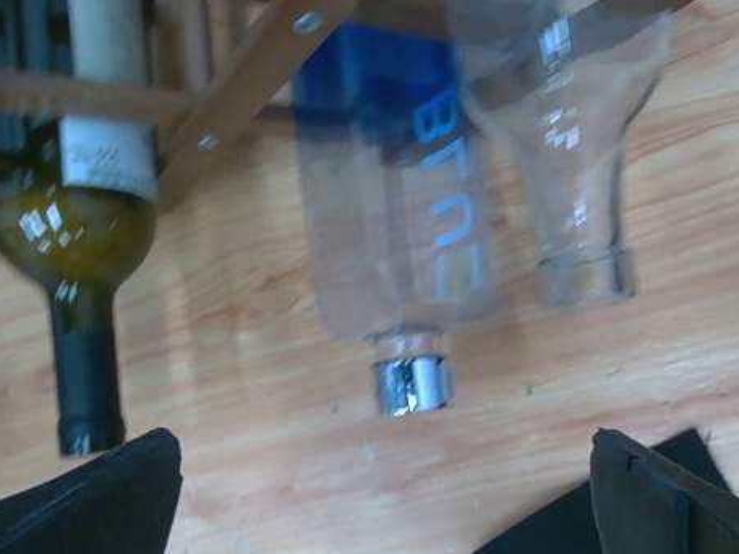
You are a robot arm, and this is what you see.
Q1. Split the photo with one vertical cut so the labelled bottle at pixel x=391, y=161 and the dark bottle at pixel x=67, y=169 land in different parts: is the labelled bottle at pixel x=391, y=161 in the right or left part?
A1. Right.

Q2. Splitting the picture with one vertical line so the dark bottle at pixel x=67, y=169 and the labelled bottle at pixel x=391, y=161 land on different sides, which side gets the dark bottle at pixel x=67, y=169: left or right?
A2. Left.

